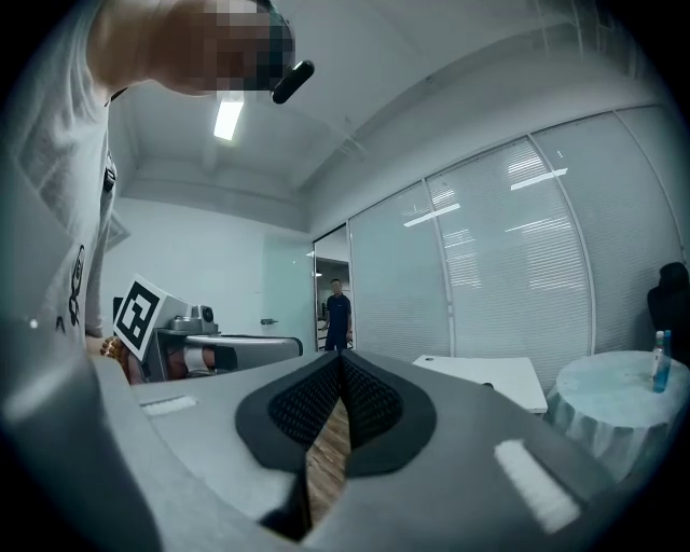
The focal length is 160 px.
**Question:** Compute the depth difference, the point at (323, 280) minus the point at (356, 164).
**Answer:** 2.7 feet

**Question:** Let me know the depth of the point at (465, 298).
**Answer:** 4.1 feet

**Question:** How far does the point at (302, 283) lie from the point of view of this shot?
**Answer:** 9.6 feet

